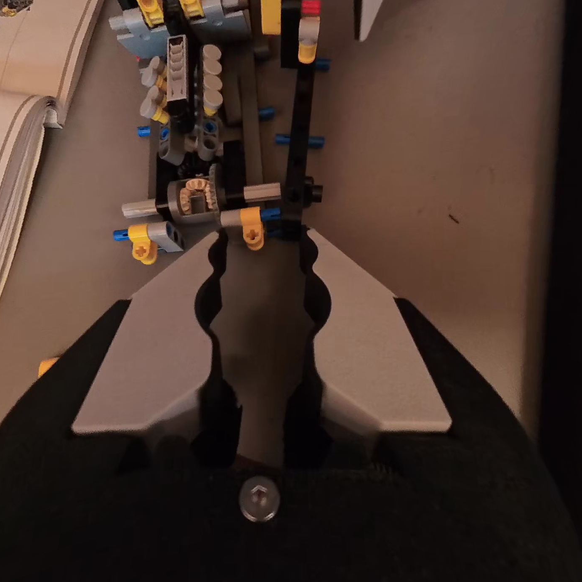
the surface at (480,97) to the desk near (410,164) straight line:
50 millimetres.
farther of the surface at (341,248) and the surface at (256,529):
The surface at (341,248).
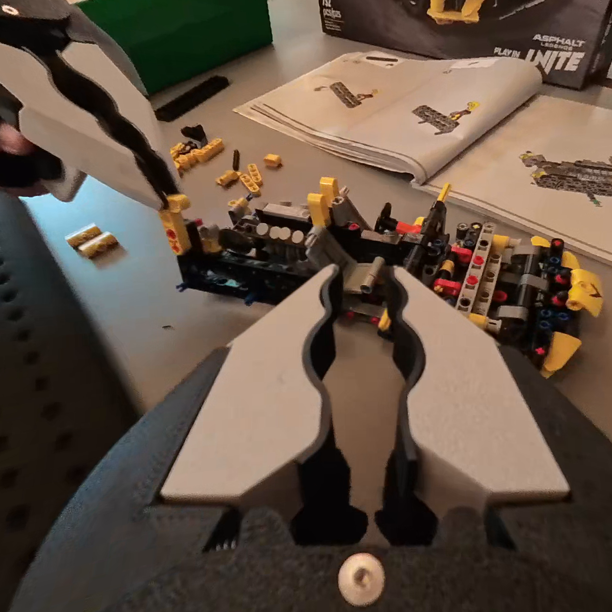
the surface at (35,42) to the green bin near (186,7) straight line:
344 millimetres.
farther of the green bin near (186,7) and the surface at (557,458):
The green bin near (186,7).
